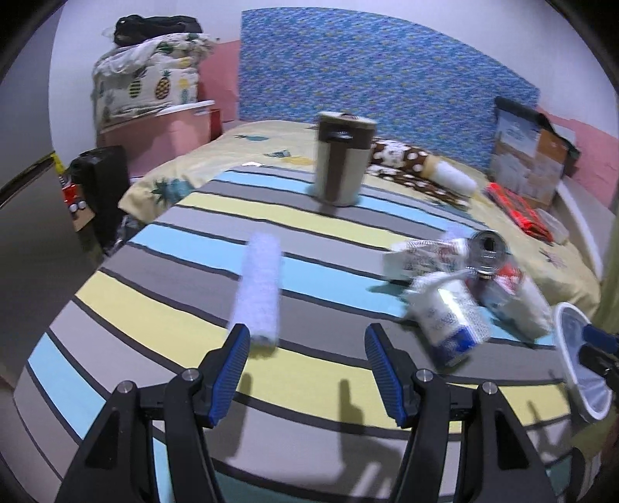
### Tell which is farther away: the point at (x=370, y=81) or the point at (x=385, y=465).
the point at (x=370, y=81)

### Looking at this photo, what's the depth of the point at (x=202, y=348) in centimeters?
15.6 centimeters

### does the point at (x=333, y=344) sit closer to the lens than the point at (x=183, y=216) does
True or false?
true

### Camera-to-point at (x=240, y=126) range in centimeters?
109.6 centimeters

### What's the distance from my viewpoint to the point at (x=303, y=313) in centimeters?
19.3 centimeters

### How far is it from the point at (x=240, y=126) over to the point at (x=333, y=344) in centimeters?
128.7 centimeters

